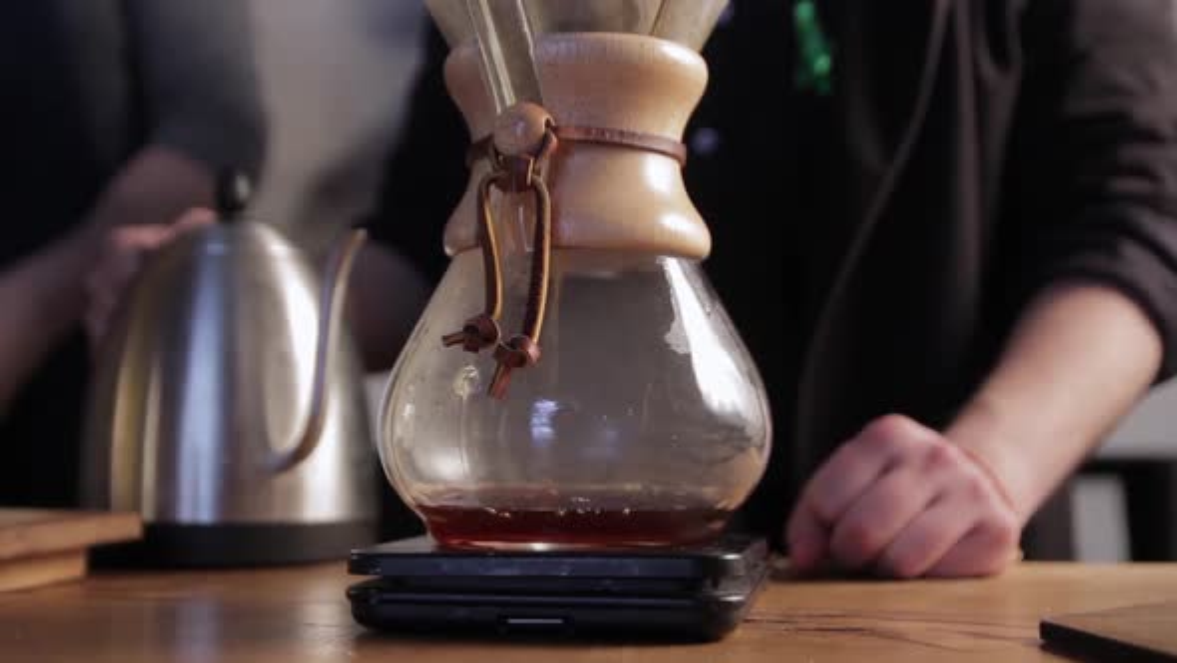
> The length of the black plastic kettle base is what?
5.6 in
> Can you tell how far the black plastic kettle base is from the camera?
39.5 in
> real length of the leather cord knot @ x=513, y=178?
4.1 in
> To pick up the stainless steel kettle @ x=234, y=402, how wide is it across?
7.7 in
